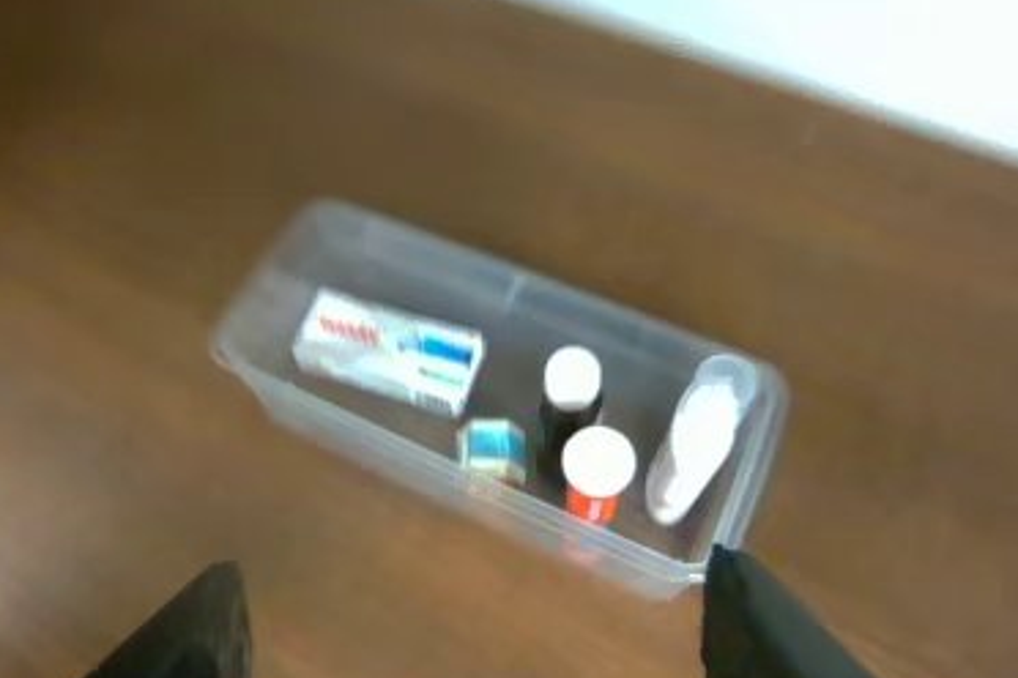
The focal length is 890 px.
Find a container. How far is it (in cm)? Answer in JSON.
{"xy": [348, 250], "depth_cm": 63.4}
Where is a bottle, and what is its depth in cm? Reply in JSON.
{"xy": [573, 367], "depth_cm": 48.6}
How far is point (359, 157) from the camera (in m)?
0.739
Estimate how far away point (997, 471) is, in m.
0.556
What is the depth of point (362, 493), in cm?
57.8
